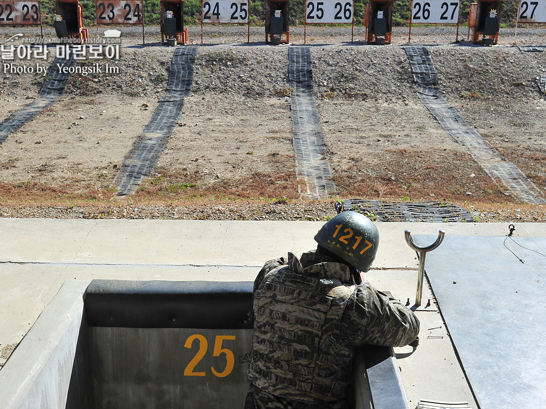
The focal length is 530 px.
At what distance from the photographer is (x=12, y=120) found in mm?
14256

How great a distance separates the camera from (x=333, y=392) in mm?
2878

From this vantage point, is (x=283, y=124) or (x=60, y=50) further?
(x=60, y=50)

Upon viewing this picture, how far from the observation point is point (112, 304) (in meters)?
3.65

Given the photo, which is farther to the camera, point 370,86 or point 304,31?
point 304,31

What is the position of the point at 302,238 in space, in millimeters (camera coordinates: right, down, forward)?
(358, 405, 6391)

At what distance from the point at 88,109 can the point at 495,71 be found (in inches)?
502

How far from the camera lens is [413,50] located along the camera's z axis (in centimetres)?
1861

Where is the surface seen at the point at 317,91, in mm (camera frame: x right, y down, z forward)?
(1375, -3487, 16452)

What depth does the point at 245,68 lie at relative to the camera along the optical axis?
17.6 meters

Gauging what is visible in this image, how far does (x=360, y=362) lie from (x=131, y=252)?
3.74 m

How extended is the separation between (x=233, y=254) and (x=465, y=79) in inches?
536

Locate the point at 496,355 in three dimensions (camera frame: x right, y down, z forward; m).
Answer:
(1.52, 1.03, 3.65)

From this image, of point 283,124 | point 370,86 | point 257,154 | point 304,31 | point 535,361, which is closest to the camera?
point 535,361

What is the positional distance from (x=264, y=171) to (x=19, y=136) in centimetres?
660

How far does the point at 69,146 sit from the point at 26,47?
896cm

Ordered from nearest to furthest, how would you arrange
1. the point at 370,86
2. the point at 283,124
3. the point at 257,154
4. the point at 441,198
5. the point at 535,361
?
1. the point at 535,361
2. the point at 441,198
3. the point at 257,154
4. the point at 283,124
5. the point at 370,86

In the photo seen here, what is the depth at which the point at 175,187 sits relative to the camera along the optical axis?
10.0 m

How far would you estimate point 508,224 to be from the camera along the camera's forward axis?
681 cm

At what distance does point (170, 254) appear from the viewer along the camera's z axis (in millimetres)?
5893

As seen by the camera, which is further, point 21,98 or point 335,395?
point 21,98

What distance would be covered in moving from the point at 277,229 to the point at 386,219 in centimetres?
171

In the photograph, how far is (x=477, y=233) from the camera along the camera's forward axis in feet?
21.2
